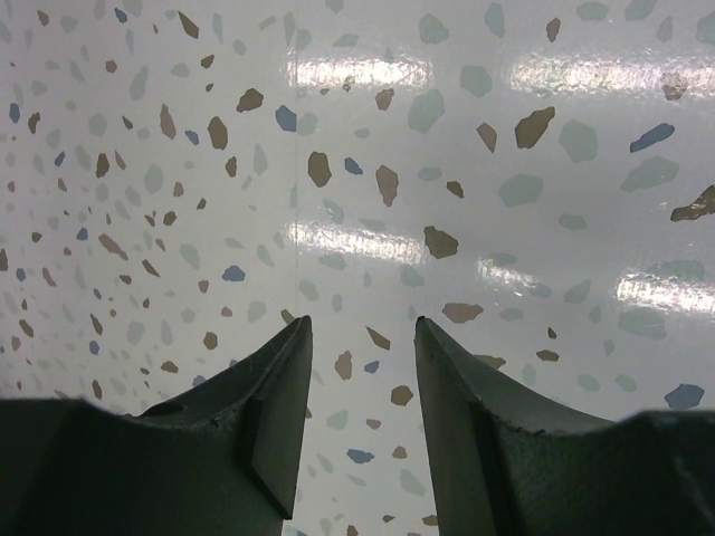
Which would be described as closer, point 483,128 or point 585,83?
point 585,83

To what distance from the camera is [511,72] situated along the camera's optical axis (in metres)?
0.189

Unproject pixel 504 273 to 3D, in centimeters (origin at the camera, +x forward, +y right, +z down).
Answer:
(21.6, 6.8, -0.1)

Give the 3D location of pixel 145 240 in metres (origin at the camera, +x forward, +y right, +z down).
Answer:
(0.313, -0.158, -0.025)

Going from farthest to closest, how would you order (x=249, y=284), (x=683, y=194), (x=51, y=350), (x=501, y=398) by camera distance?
(x=51, y=350), (x=249, y=284), (x=683, y=194), (x=501, y=398)

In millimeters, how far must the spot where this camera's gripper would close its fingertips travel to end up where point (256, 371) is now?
58

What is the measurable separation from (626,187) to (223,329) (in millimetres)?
254

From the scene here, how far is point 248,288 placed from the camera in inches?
11.29

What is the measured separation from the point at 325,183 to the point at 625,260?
15.2 centimetres

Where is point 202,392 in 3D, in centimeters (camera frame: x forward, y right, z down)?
(8.4, -3.1, 2.2)

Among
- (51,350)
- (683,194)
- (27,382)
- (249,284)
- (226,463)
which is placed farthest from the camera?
(27,382)

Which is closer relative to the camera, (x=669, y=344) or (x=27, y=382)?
(x=669, y=344)

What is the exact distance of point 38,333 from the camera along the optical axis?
40.9 cm

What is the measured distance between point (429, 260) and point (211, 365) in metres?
0.189

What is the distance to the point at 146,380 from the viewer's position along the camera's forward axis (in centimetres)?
36.2

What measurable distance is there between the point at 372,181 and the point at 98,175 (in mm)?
215

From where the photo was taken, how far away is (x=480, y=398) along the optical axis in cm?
8.1

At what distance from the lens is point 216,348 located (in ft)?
1.037

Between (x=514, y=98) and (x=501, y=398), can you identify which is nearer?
(x=501, y=398)

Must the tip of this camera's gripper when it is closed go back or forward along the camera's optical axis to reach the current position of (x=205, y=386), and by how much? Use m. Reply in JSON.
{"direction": "back", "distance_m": 0.061}

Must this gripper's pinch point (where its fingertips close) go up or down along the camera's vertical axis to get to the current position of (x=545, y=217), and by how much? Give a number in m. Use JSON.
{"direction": "up", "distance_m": 0.044}

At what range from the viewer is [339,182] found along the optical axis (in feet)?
0.781

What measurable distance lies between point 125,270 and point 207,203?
0.105 metres

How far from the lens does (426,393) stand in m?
0.127

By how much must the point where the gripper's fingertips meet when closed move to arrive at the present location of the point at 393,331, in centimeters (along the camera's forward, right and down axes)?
(10.2, 1.7, 1.4)

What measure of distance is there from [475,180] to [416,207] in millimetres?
32

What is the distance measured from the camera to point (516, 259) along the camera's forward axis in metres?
0.212
